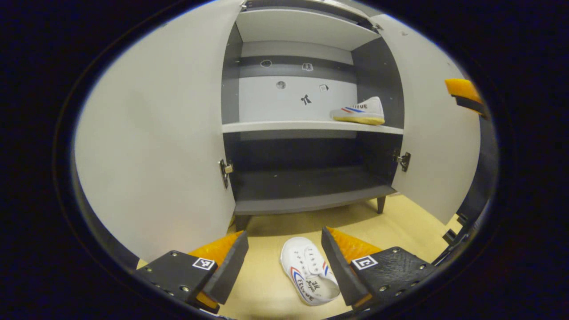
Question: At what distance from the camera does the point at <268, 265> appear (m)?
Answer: 0.265 meters.

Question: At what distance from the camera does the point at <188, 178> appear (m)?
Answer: 0.155 meters.

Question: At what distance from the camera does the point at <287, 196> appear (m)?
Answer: 0.363 meters.

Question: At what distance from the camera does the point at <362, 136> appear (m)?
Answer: 0.543 meters.

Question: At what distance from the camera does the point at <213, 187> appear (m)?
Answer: 0.226 meters.

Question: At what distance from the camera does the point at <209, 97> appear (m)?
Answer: 0.196 meters.

